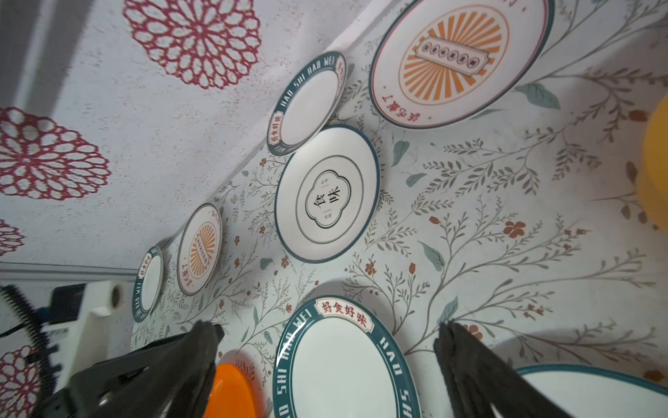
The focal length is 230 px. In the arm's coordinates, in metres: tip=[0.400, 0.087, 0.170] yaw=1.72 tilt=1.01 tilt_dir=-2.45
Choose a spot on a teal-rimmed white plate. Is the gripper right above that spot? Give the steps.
Teal-rimmed white plate: pixel (311, 94)
Where the gripper would land: (441, 311)
Error right in the picture ≈ -0.157 m
Error up in the picture ≈ 0.314 m
Picture right, in the arm's axes = (cos(yaw), sin(yaw)) = (cos(1.72), sin(1.72)) = (-0.149, 0.989)
Picture up, in the arm's axes = (-sin(yaw), cos(yaw)) = (-0.989, -0.149)
Move = error right × picture right + error up × picture up = -0.157 × (-0.149, 0.989) + 0.314 × (-0.989, -0.149) = (-0.287, -0.202) m
Goal = tip + move = (0.400, 0.087) + (-0.287, -0.202) = (0.113, -0.115) m
Distance to move = √((-0.287)² + (-0.202)²) = 0.351 m
Lined up (within 0.02 m)? 0.351 ≥ 0.02, so no
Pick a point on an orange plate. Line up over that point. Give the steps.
Orange plate: pixel (230, 398)
Where the gripper would land: (441, 311)
Error right in the picture ≈ -0.302 m
Error up in the picture ≈ -0.118 m
Picture right, in the arm's axes = (cos(yaw), sin(yaw)) = (cos(1.72), sin(1.72)) = (-0.149, 0.989)
Picture up, in the arm's axes = (-sin(yaw), cos(yaw)) = (-0.989, -0.149)
Move = error right × picture right + error up × picture up = -0.302 × (-0.149, 0.989) + (-0.118) × (-0.989, -0.149) = (0.162, -0.281) m
Goal = tip + move = (0.400, 0.087) + (0.162, -0.281) = (0.562, -0.194) m
Distance to move = √(0.162² + (-0.281)²) = 0.324 m
Lined up before the move (within 0.02 m)? 0.324 ≥ 0.02, so no
